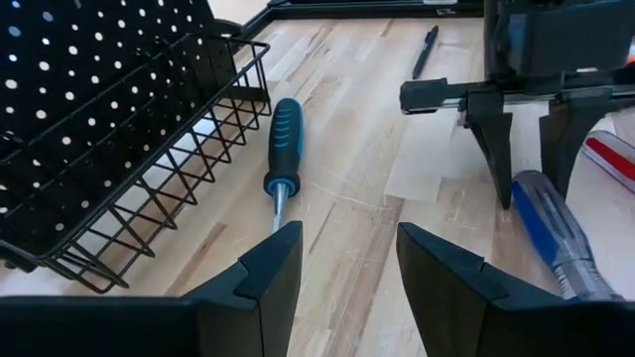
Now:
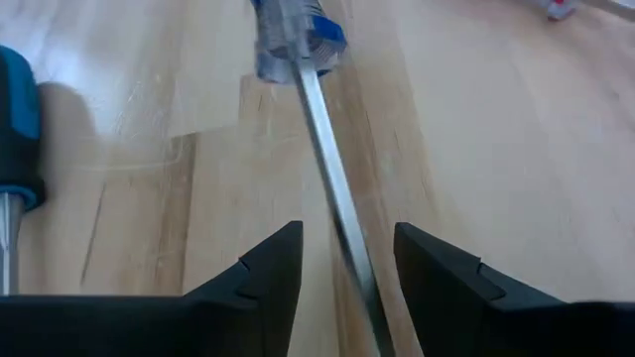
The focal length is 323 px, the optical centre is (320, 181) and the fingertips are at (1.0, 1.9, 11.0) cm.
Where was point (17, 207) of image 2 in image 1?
[287, 193]
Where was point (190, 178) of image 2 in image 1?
[395, 223]
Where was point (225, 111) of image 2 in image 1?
[427, 193]
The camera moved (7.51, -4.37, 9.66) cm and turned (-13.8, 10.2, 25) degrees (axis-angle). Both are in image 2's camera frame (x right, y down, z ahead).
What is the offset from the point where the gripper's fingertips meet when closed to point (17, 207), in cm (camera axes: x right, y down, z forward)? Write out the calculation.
Same point in image 1: (287, 193)
Lens distortion: small
Without the rotation = (287, 193) rotated by (13.8, -10.2, -25) degrees = (219, 142)
Shift in x = 219 - 17 = 202 px
Pixels from centre = 219 - 320 = -101 px
Depth = (focal length * move right - pixels from centre * move ahead) / shift = (323 * 7.51 - (-101) * 9.66) / 202 = (2425.73 - (-975.66)) / 202 = 3401.39 / 202 = 16.8 cm
Right of the camera: about -16.0 cm
Down from the camera: about 1.4 cm
From the fingertips = (right, down, depth) - fingertips = (-16.0, 1.4, 16.8) - (1.0, 1.9, 11.0) = (-17.0, -0.5, 5.8) cm
Would closing now pinch that exact spot? no
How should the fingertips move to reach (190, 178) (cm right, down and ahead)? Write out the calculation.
Same point in image 1: (395, 223)
Lens distortion: small
Without the rotation = (395, 223) rotated by (13.8, -10.2, -25) degrees = (332, 124)
Shift in x = 332 - 190 = 142 px
Pixels from centre = 332 - 320 = 12 px
Depth = (focal length * move right - pixels from centre * move ahead) / shift = (323 * 7.51 - 12 * 9.66) / 142 = (2425.73 - 115.92) / 142 = 2309.81 / 142 = 16.3 cm
Right of the camera = (x - centre x) * depth / focal length = (190 - 320) * 16.3 / 323 = -6.6 cm
Down from the camera = (y - centre y) * depth / focal length = (178 - 181) * 16.3 / 323 = -0.2 cm
From the fingertips = (right, down, depth) - fingertips = (-6.6, -0.2, 16.3) - (1.0, 1.9, 11.0) = (-7.6, -2.1, 5.3) cm
Would closing now pinch that exact spot? no
